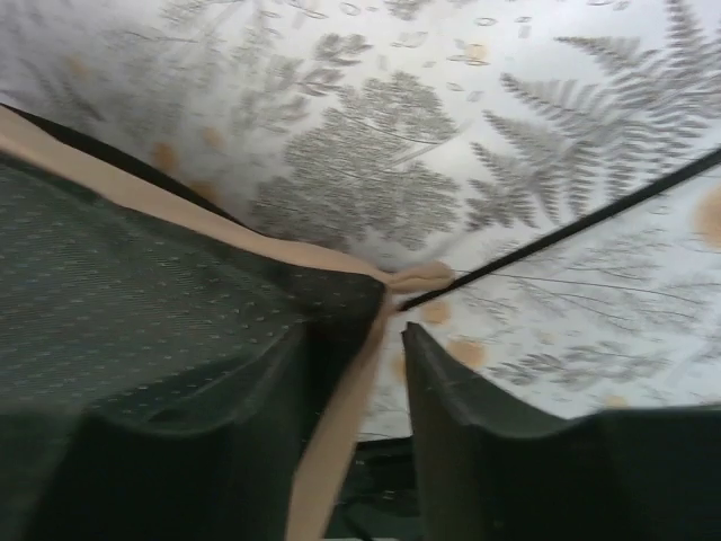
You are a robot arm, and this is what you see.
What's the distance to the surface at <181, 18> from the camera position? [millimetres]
Estimated at 262 mm.

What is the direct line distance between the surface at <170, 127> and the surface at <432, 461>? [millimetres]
approx 293 mm

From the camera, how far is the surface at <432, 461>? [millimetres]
Its depth is about 81 mm.

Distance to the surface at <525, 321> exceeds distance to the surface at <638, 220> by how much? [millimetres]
The gap is 48 mm.

